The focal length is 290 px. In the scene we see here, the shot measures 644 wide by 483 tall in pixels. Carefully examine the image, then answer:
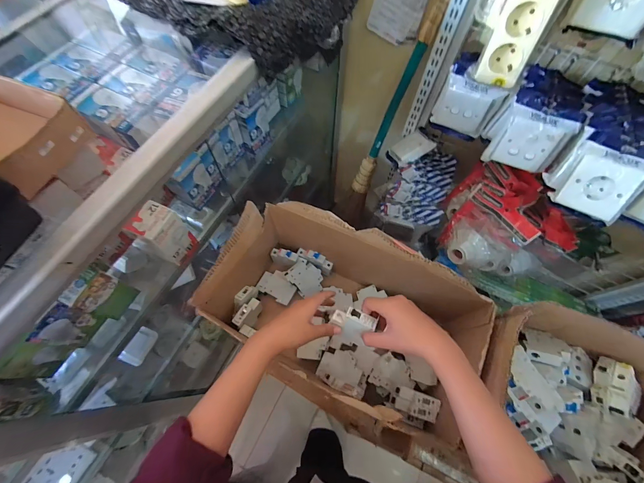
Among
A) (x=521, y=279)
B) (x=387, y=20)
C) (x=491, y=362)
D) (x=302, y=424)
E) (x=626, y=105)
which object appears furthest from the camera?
(x=302, y=424)

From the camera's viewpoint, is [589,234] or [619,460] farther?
[589,234]

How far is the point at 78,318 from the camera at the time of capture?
46.7 cm

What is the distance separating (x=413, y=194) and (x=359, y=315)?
46.3cm

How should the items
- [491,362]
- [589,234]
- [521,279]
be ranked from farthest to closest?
[521,279]
[589,234]
[491,362]

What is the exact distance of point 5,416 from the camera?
395 millimetres

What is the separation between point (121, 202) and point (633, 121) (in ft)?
2.616

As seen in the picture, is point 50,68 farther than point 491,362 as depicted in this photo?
Yes

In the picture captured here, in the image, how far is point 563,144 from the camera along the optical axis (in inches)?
20.45

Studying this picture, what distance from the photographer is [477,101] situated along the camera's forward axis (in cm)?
56.8

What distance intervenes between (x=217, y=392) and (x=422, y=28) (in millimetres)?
798

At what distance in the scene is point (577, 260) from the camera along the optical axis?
0.881 m

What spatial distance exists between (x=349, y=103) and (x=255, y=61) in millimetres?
558

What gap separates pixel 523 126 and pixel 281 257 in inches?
20.86

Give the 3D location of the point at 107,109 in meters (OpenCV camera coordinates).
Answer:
(-0.360, -0.223, 0.491)

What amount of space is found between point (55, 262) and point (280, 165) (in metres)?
0.897

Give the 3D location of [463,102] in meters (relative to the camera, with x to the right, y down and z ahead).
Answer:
(0.283, -0.278, 0.584)

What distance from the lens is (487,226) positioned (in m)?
0.699

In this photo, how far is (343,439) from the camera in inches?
45.75

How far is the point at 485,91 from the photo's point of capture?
55.2 cm

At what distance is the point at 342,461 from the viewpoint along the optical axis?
1129 mm

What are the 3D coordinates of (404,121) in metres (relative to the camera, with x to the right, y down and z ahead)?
(0.232, -0.338, 0.823)
